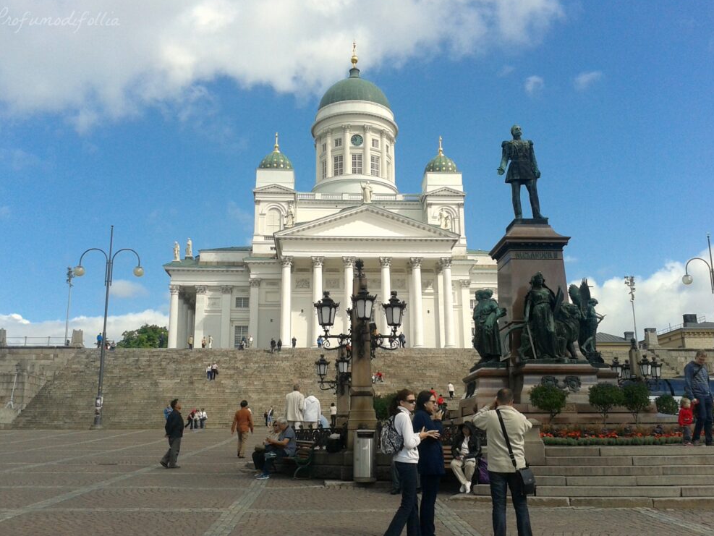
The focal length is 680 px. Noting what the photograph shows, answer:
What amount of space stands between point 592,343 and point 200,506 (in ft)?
28.0

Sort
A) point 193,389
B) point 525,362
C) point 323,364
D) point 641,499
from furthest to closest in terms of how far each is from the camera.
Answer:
point 193,389, point 323,364, point 525,362, point 641,499

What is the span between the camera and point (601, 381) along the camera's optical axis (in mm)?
13115

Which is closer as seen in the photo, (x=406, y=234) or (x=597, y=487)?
(x=597, y=487)

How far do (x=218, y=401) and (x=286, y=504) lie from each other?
93.5ft

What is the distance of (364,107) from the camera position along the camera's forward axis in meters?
75.6

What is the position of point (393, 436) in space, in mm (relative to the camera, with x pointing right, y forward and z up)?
(375, 6886, -1714)

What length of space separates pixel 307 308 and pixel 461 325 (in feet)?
47.2

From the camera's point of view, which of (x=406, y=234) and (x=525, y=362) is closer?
(x=525, y=362)

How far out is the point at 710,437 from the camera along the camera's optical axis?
39.0 ft

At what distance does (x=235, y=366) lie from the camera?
43.7 m

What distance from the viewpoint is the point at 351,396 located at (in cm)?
1333

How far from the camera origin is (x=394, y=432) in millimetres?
6906

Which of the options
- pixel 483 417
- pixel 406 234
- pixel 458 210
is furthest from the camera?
pixel 458 210

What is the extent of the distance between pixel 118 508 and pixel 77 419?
28077mm

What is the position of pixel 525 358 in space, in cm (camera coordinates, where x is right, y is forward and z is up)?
(325, 1307, -174)

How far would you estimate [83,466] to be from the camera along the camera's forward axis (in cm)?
1548

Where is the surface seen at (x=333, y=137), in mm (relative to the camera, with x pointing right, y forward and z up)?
(-2668, 75887, 14562)

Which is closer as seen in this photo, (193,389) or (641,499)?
(641,499)

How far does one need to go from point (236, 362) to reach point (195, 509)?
35.5 meters

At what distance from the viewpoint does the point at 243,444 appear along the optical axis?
18.1 metres

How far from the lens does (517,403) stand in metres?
12.7

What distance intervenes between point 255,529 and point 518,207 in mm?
9349
